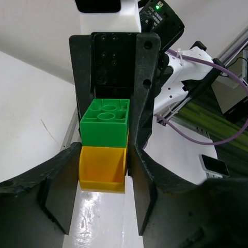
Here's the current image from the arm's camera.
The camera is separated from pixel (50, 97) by 66.4 cm.
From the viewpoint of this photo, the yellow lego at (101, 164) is 13.6 cm away.
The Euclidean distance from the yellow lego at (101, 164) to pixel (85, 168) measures 1.1 cm.
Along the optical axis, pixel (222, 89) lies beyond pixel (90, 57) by 349.0 cm.
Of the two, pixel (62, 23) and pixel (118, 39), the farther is pixel (62, 23).
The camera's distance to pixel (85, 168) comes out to 13.6 cm.
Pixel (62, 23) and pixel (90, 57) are 55.6 cm apart.
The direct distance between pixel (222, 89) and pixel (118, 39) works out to 392.9 cm.
